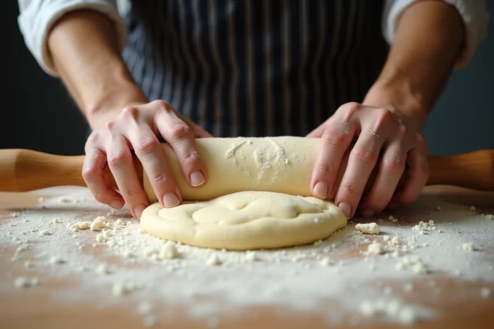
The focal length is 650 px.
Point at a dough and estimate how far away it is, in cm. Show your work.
Position in the image: (246, 221)
Edge pixels: (141, 223), (345, 218)
Size in the image = √((345 - 141)² + (223 - 218)²) = 204 px
Physical size ≈ 17.0 cm
Depth = focal length × physical size / size in the image = 650 × 17.0 / 204 = 54.2 cm
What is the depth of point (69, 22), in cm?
71.9
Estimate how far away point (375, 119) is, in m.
0.61
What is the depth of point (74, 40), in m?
0.70
